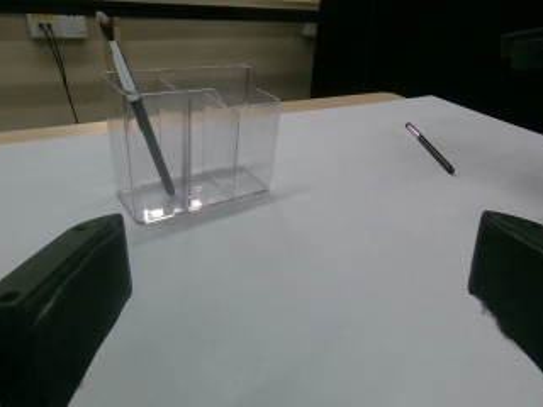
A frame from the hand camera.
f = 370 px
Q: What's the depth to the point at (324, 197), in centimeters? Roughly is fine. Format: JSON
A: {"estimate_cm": 35}
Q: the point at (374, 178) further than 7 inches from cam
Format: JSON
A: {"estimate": true}
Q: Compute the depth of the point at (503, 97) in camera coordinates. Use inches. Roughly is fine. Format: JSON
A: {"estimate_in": 43}
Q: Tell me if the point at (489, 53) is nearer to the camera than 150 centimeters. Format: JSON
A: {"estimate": true}
